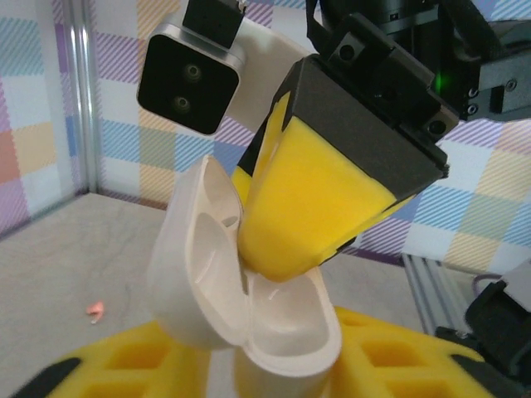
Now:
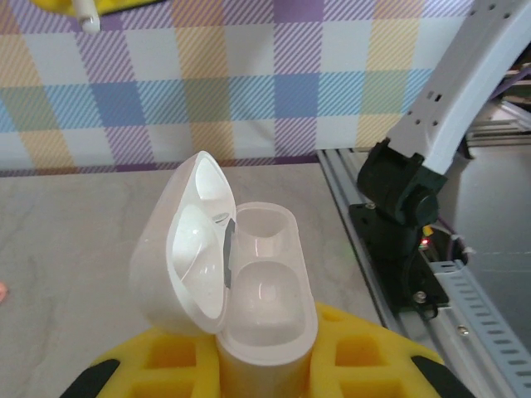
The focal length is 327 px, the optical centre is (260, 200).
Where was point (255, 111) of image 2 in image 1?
hidden
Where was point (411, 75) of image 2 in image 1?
[522, 208]
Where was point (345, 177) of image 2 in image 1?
[432, 292]
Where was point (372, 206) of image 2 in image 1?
[462, 336]
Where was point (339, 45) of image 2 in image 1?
[453, 163]
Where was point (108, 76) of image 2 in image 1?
[232, 139]
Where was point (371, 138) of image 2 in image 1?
[462, 257]
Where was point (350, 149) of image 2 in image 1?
[438, 262]
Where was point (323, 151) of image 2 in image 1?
[410, 256]
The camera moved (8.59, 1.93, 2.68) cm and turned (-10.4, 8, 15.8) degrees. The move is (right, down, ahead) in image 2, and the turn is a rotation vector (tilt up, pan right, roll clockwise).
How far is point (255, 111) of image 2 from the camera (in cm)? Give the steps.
Match in image 1: hidden, so can't triangulate
Depth ≈ 66.0 cm
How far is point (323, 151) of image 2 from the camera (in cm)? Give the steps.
Match in image 1: (410, 256)
Lens distortion: small
With the camera's turn undone = (410, 256) rotated by (10.4, -8, -15.8) degrees = (359, 161)
Parallax in x = 359 − 323 = 36 px
Pixels from centre = 359 − 260 = 99 px
Depth = (focal length × move right − pixels from centre × move ahead) / parallax = (327 × 8.59 − 99 × 2.68) / 36 = (2808.93 − 265.32) / 36 = 2543.61 / 36 = 70.7 cm
